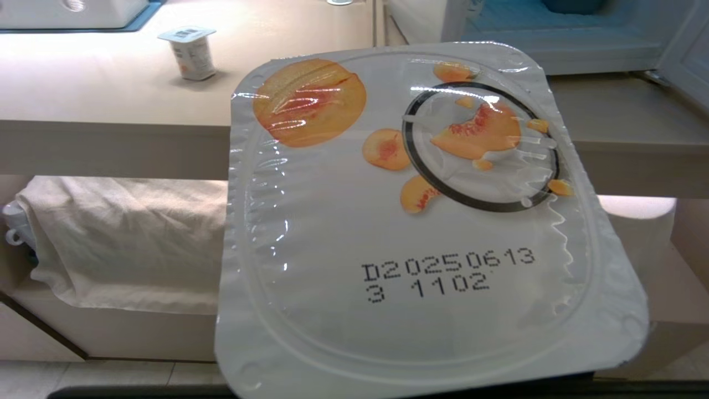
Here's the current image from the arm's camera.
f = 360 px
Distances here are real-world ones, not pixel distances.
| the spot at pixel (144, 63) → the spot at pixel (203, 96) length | 0.161 m. |
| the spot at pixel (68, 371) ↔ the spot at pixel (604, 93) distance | 1.499 m. |
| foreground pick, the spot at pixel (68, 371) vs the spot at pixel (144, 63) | The spot at pixel (144, 63). |
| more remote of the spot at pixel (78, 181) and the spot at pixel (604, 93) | The spot at pixel (78, 181). |
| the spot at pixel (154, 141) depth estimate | 0.476 m. |
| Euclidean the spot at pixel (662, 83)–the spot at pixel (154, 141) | 0.737 m. |
